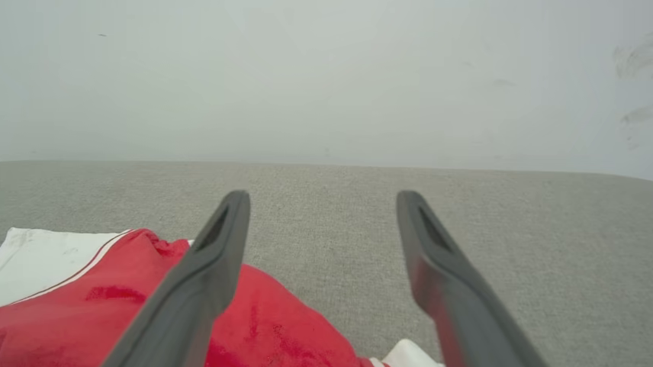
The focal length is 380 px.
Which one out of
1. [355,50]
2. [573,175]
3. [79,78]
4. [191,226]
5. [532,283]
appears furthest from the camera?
[79,78]

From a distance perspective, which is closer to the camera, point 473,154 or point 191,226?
point 191,226

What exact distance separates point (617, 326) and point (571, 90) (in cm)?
41.7

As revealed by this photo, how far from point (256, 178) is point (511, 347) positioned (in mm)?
422

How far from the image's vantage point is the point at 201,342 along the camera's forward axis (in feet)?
0.239

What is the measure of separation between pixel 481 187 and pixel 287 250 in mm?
240

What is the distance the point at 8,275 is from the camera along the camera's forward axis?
32.0 cm

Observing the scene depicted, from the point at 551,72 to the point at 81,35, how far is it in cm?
76.8

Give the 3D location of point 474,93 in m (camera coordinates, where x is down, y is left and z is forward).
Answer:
(-0.141, -0.229, 0.579)

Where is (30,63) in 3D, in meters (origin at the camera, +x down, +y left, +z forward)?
(-0.223, 0.549, 0.658)

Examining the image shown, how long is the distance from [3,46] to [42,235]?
51.5cm

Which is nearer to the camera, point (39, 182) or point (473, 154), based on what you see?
point (39, 182)

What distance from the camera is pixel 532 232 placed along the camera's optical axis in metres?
0.350

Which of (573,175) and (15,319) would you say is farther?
(573,175)

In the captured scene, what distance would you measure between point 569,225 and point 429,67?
12.34 inches

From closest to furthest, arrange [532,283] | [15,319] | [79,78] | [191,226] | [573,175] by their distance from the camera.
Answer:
[15,319] < [532,283] < [191,226] < [573,175] < [79,78]

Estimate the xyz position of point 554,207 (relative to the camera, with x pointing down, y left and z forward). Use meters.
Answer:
(0.025, -0.237, 0.388)

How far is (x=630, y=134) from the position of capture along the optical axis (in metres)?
0.575

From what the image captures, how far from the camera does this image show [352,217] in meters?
0.378

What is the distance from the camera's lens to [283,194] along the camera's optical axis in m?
0.424

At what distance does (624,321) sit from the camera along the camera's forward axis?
262mm

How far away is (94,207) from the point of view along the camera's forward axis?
416 millimetres

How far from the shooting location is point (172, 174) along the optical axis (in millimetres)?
495
